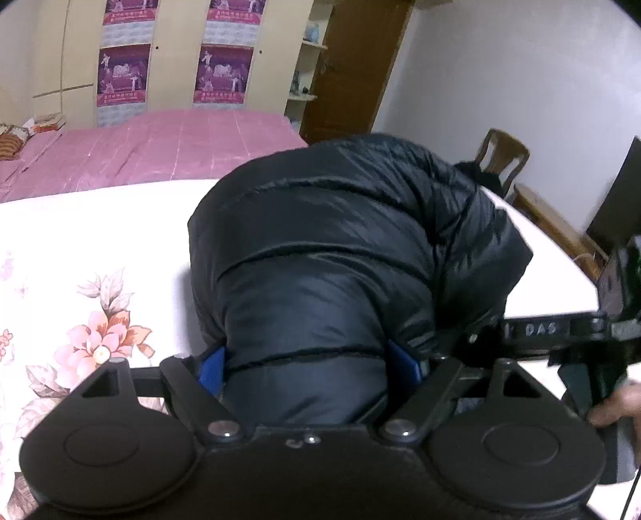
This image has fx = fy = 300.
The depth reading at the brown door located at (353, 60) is 7.7 ft.
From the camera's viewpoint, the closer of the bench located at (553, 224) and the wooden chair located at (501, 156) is the bench.
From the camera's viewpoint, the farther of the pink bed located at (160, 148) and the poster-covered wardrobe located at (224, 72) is the poster-covered wardrobe.
